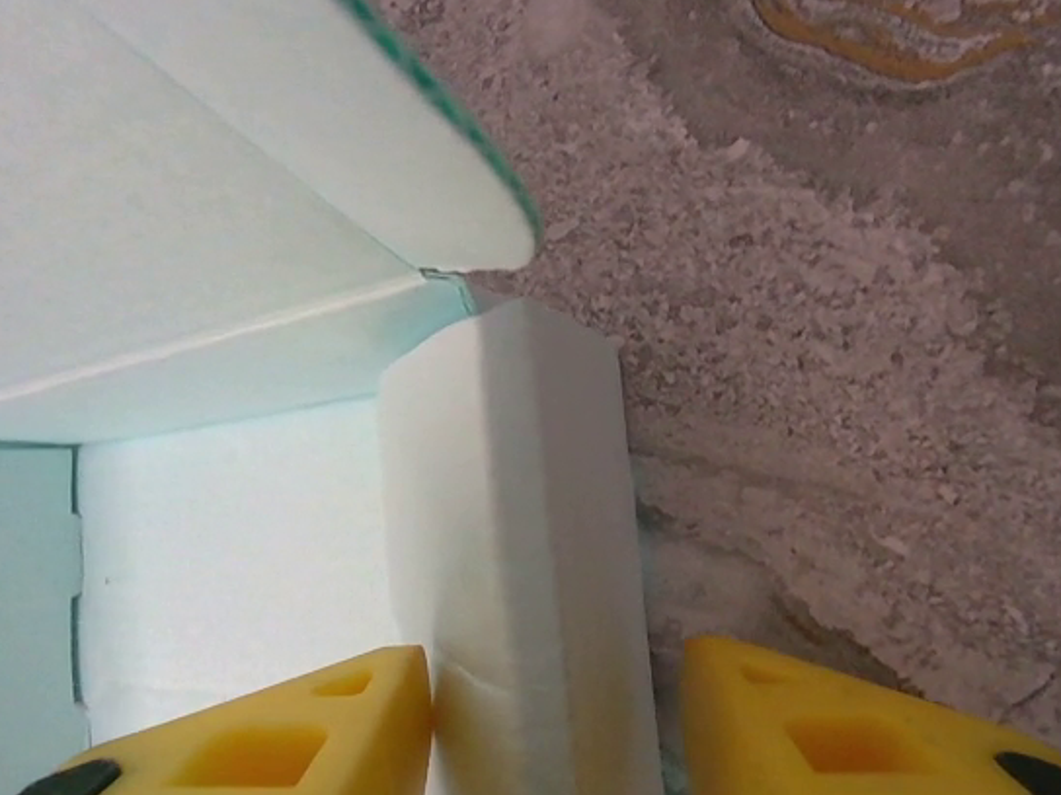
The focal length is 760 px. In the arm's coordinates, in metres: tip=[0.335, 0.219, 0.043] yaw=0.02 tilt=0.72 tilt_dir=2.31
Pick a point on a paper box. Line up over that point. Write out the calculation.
Paper box: pixel (238, 449)
Where the gripper would land: (555, 678)
Offset right in the picture ~ -0.083 m
Offset up in the picture ~ 0.030 m
Picture right, in the arm's axes = (cos(yaw), sin(yaw)) = (cos(0.02), sin(0.02)) = (1.000, 0.020)
Picture up, in the arm's axes = (-sin(yaw), cos(yaw)) = (-0.020, 1.000)
Move = offset right * picture right + offset up * picture up = -0.083 * (1.000, 0.020) + 0.030 * (-0.020, 1.000) = (-0.084, 0.028) m
Goal = tip + move = (0.335, 0.219) + (-0.084, 0.028) = (0.251, 0.247) m
Length of the move = sqrt((-0.084)**2 + 0.028**2) = 0.089 m
Lined up before moving (within 0.02 m)? 0.089 >= 0.02, so no
